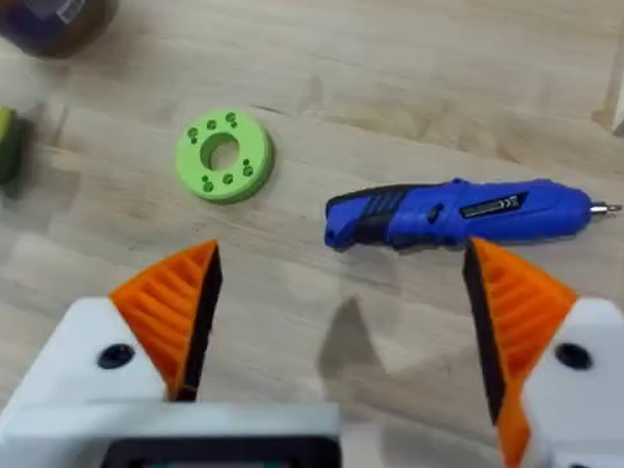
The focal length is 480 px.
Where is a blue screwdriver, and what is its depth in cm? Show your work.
Position in the image: (402, 216)
Endpoints: (327, 218), (612, 204)
Span in pixels = √((612 - 327)² + (218 - 204)²) = 285 px
Physical span ≈ 22.4 cm
Distance from the camera = focal length × physical span / span in pixels = 480 × 22.4 / 285 = 37.7 cm
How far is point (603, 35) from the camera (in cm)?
42.2
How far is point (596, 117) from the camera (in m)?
0.404
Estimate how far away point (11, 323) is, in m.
0.446
